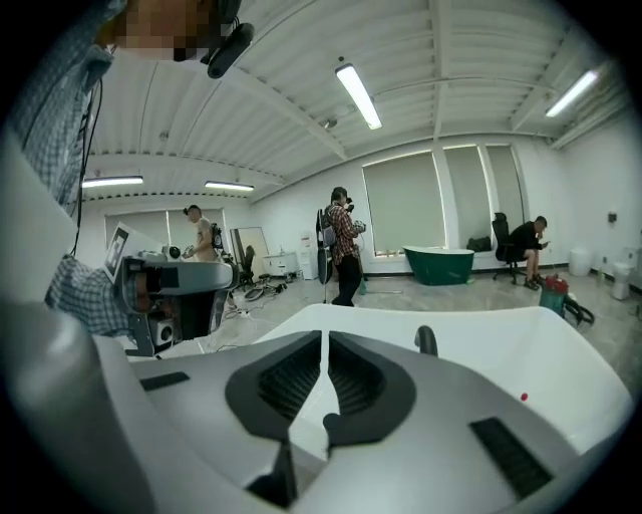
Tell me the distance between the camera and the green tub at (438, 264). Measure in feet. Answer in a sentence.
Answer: Along the camera's viewing axis, the green tub at (438, 264) is 7.9 ft out.
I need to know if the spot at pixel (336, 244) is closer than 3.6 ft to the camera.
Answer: no
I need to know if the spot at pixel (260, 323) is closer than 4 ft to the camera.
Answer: no
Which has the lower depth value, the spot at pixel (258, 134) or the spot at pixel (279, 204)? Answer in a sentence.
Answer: Comparing the spot at pixel (258, 134) with the spot at pixel (279, 204), the nearer to the camera is the spot at pixel (258, 134).
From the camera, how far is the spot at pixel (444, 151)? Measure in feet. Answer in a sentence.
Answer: From the lens, the spot at pixel (444, 151) is about 8.0 ft away.
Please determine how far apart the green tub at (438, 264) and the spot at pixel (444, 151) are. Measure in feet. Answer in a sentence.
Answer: The distance separating the green tub at (438, 264) and the spot at pixel (444, 151) is roughly 8.4 ft.
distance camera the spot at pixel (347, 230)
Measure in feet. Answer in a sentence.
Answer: From where the picture was taken, the spot at pixel (347, 230) is about 5.7 ft away.
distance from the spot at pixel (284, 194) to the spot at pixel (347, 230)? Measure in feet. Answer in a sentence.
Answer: The spot at pixel (347, 230) lies at a distance from the spot at pixel (284, 194) of about 12.0 ft.
